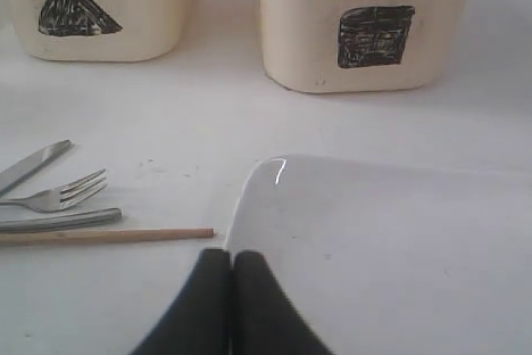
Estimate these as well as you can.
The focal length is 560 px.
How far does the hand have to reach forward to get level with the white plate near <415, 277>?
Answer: 7.0 inches
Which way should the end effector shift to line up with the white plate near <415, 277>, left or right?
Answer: right
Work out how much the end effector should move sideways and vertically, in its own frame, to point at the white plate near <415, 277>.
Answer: right: 4.3 inches and down: 4.6 inches
